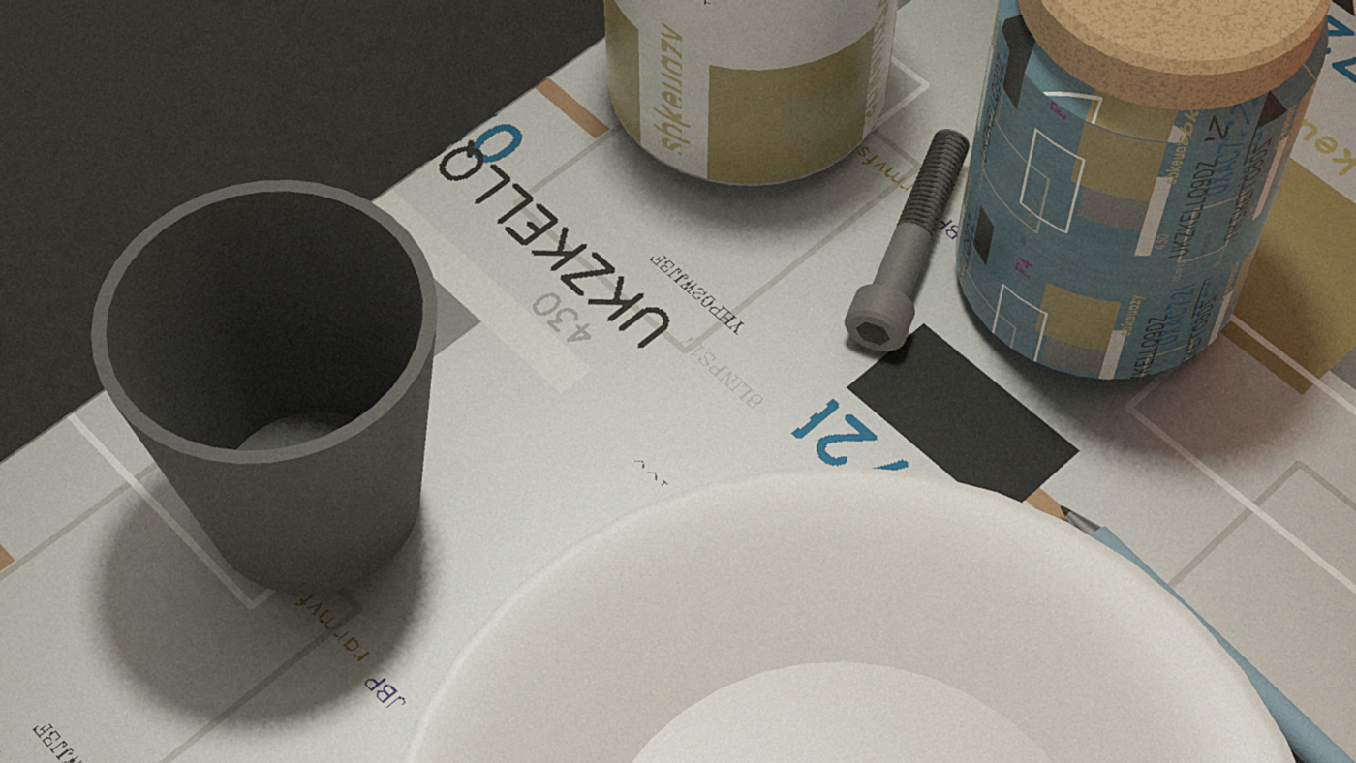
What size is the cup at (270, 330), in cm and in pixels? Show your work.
True size ~ 9.1 cm
Endpoints: (181, 205), (411, 529)
Apparent size = sqrt((411 - 181)**2 + (529 - 205)**2) = 397 px
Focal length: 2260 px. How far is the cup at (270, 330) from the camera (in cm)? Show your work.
Depth = focal length * true size / apparent size = 2260 * 9.1 / 397 = 51.8 cm
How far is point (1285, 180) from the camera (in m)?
0.58
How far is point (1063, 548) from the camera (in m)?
0.50
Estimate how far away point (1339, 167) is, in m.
0.58
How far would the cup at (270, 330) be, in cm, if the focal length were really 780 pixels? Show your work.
Depth = focal length * true size / apparent size = 780 * 9.1 / 397 = 17.9 cm
